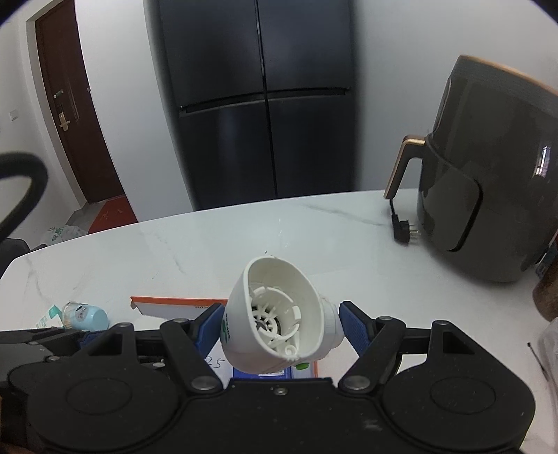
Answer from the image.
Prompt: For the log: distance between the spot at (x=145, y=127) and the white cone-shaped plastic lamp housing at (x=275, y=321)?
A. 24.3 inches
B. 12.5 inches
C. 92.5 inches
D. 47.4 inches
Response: D

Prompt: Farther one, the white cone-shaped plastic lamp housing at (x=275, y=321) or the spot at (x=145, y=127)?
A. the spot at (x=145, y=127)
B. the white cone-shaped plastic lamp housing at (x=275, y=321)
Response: A

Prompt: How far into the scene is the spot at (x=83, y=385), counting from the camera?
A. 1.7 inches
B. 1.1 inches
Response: A

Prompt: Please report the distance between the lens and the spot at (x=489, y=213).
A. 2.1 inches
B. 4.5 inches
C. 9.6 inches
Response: C

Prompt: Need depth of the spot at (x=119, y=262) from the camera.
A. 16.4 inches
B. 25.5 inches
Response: A

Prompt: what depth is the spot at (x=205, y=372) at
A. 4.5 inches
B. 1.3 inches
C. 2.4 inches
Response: C

